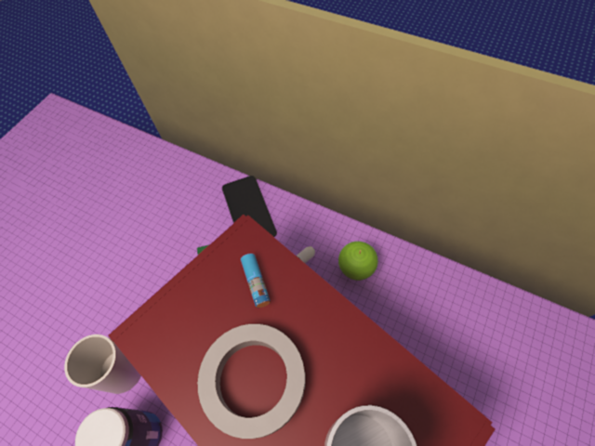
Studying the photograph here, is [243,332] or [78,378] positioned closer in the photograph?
[243,332]

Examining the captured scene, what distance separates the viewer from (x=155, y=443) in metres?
0.577

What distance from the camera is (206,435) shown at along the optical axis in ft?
1.343

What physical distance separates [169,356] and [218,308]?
0.246 ft

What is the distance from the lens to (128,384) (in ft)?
2.027

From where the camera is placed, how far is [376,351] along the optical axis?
0.441m

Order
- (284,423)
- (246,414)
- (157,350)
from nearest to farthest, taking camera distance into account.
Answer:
1. (284,423)
2. (246,414)
3. (157,350)

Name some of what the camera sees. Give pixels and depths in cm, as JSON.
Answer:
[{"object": "mug", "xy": [97, 362], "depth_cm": 63.5}, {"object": "battery", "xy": [255, 281], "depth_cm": 46.8}, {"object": "phone", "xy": [248, 203], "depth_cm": 78.5}]

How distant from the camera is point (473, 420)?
405 mm

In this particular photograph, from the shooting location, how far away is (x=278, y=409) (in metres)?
0.396

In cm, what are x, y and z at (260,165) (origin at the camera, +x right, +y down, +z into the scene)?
(-11.7, -18.2, 125.2)

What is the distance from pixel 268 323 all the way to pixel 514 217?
0.691 meters

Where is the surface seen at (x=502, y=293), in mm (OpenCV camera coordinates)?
(357, 122, 684)

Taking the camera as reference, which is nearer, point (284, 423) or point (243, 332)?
point (284, 423)

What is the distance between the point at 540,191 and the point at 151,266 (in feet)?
2.561

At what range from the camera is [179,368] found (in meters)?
0.442

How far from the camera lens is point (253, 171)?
130.7cm

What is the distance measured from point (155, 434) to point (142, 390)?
0.084 metres
